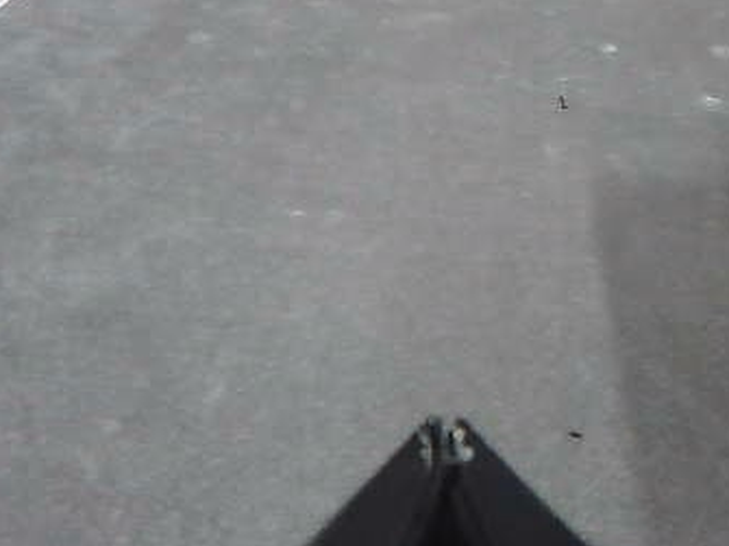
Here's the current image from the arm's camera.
Check whether pixel (40, 299) lies at a greater depth than pixel (262, 33). Return a boolean.

False

Depth check: is pixel (690, 103) in front of pixel (664, 192) from the camera's point of view? Return a boolean.

False

Kindly provide the distance between pixel (440, 27) and pixel (516, 342).

11.8 in

Which is the more faraway one, pixel (440, 27) or pixel (238, 112)?

Pixel (440, 27)

In the actual world, pixel (664, 192) is how far from pixel (262, 33)?

10.4 in

Tell me how far it is between pixel (40, 299) and pixel (690, 103).

12.7 in

What distance separates pixel (516, 342) from the camera?

13.1 in

